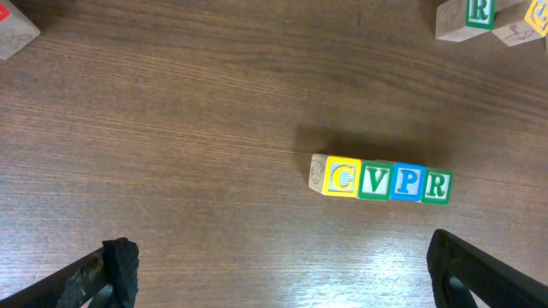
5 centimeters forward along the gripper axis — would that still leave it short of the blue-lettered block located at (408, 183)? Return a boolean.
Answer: true
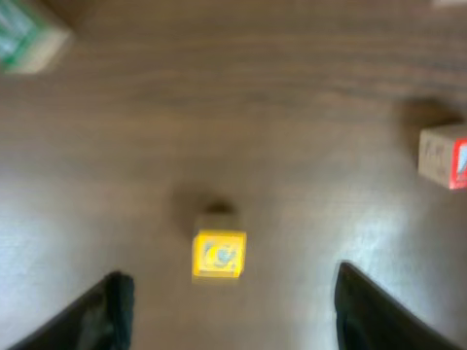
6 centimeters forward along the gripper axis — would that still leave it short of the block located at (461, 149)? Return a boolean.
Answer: true
